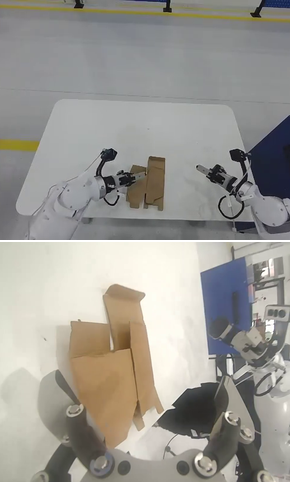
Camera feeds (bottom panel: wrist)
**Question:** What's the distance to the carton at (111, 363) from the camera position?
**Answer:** 182 mm

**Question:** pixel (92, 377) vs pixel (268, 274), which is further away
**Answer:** pixel (268, 274)

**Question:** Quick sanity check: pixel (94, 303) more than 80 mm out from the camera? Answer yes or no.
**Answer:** yes

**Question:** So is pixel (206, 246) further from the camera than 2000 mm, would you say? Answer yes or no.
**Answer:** yes

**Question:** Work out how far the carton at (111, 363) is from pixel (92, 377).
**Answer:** 30 mm

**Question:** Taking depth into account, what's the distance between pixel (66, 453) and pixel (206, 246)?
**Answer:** 3874 mm

